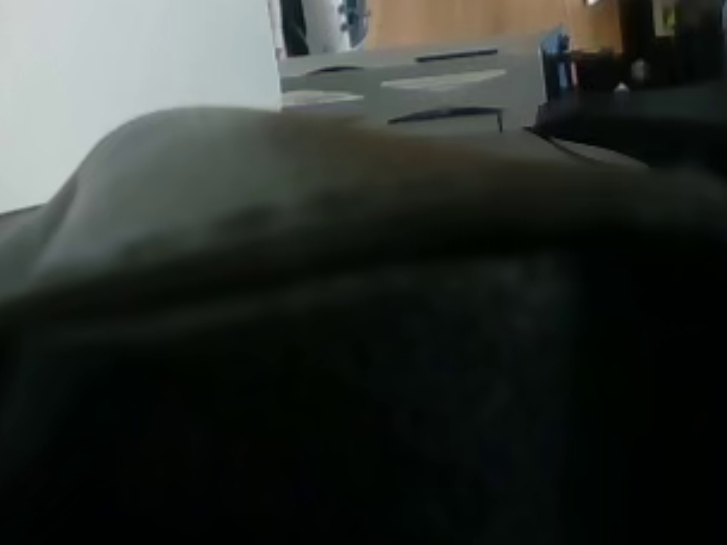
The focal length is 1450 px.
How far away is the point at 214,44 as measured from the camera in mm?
720

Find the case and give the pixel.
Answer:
[321,507]

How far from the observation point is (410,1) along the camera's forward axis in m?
2.94

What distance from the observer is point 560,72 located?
3.726ft

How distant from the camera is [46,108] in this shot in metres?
0.57

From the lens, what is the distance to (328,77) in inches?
46.66

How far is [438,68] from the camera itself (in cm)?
114.8
